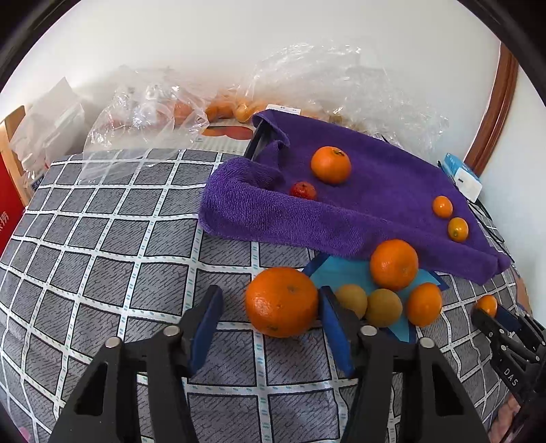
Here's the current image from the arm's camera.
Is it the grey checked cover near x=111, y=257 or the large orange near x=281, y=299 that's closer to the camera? The large orange
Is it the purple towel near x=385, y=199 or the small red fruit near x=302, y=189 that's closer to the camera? The small red fruit
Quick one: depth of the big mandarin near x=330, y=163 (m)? 0.191 m
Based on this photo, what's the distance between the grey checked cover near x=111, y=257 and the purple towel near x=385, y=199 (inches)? 10.9 in
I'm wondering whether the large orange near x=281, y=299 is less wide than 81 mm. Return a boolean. True
